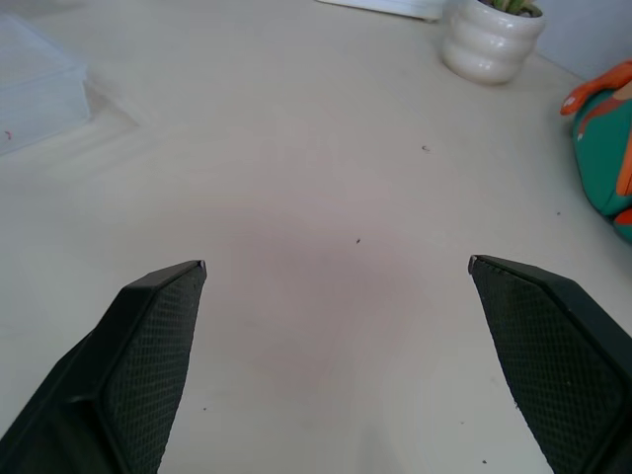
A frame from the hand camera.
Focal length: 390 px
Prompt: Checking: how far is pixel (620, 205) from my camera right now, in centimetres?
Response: That's 30.0 cm.

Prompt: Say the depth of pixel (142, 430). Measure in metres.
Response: About 0.065 m.

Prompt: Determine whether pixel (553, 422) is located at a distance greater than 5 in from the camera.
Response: No

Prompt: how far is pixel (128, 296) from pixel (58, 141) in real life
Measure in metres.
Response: My estimate is 0.270 m.

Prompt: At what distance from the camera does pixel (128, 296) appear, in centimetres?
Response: Close to 7.2 cm.

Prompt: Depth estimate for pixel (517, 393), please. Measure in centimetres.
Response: Close to 8.1 cm.

